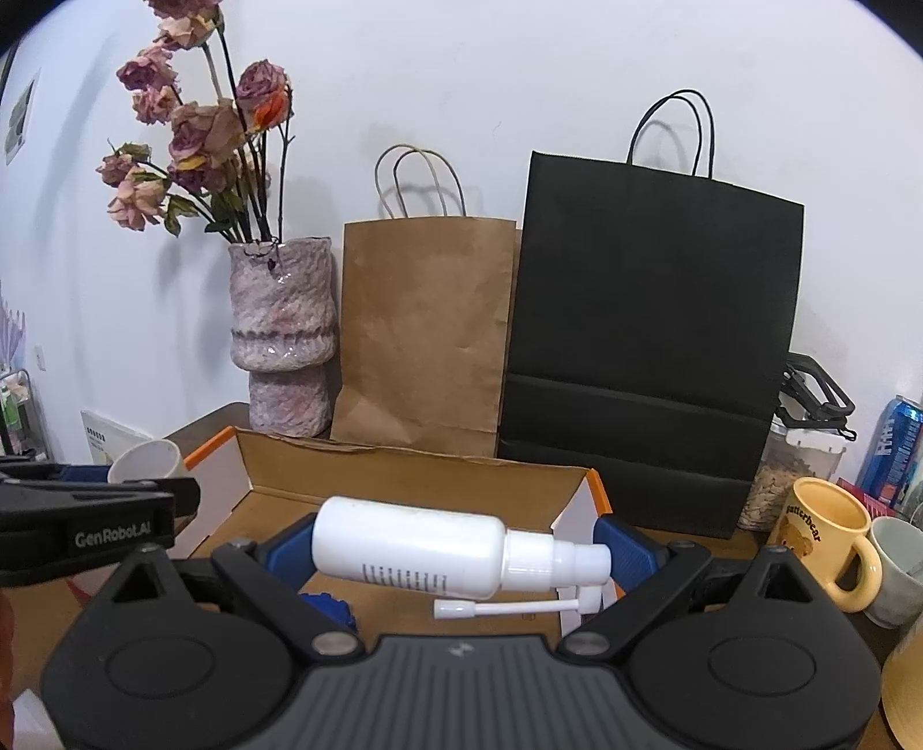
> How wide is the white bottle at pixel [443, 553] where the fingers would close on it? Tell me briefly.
The white bottle at pixel [443, 553]: about 2.4 cm.
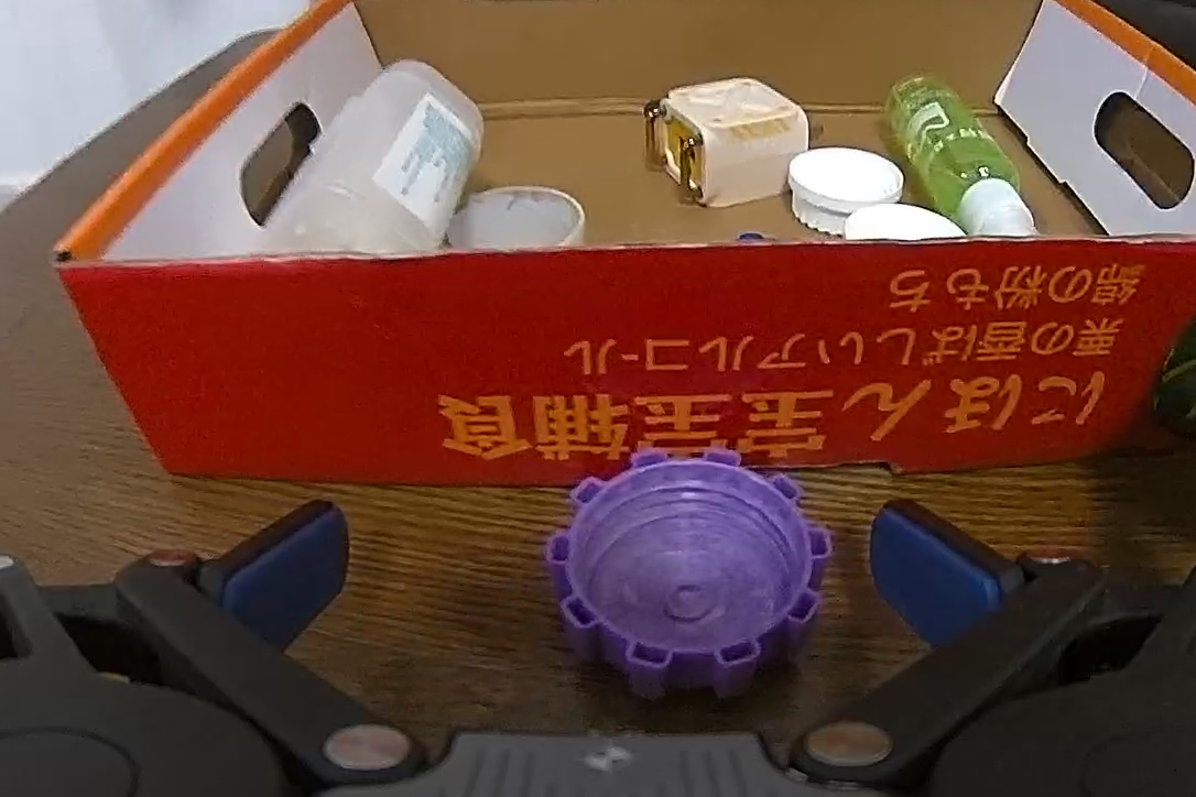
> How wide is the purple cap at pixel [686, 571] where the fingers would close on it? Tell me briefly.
The purple cap at pixel [686, 571]: about 5.2 cm.
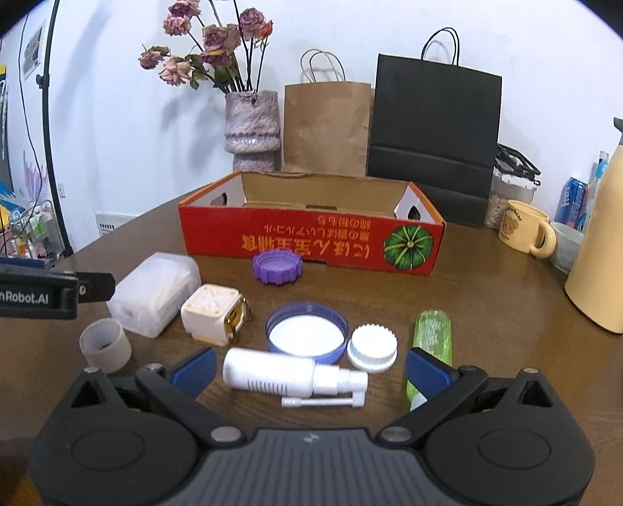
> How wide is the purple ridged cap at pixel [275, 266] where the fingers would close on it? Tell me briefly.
The purple ridged cap at pixel [275, 266]: about 5.3 cm.
